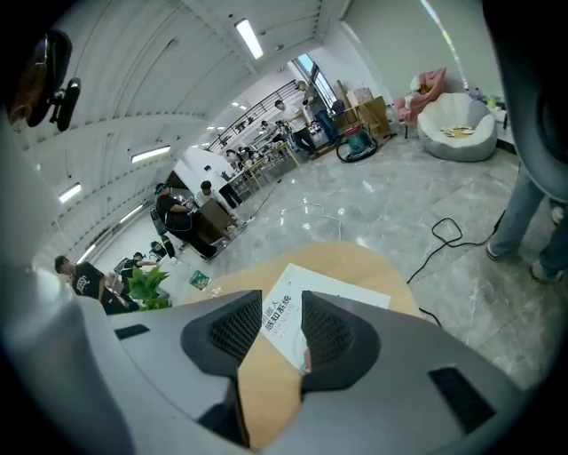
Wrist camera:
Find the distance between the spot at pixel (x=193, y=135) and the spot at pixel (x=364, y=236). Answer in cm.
around 491.4 cm
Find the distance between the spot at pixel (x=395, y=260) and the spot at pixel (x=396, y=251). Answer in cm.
around 5.9 cm
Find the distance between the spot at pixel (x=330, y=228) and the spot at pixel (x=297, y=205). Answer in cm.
around 75.0 cm
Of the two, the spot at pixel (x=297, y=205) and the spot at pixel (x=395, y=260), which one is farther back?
the spot at pixel (x=297, y=205)
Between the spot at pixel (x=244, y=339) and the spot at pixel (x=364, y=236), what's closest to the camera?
the spot at pixel (x=244, y=339)
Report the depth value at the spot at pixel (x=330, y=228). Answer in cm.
around 108.9 cm
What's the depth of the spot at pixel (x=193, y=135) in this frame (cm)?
around 319.1 cm
